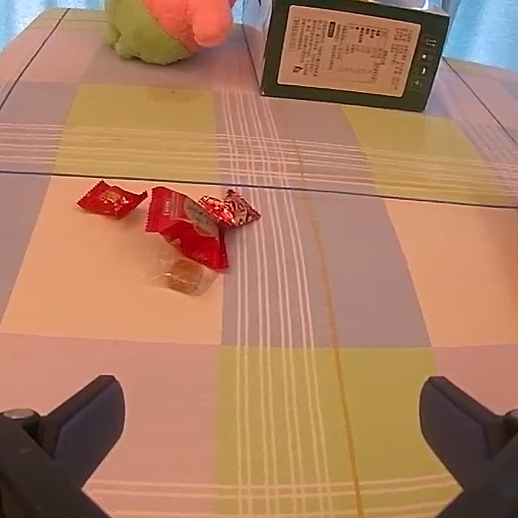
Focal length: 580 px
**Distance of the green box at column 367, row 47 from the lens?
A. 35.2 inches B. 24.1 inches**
B.

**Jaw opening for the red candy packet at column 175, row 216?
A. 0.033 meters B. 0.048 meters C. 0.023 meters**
A.

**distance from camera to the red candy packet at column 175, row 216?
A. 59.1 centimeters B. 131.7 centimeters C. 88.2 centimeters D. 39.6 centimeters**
D.

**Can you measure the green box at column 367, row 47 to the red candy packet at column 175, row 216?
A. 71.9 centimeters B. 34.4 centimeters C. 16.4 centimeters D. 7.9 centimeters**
B.

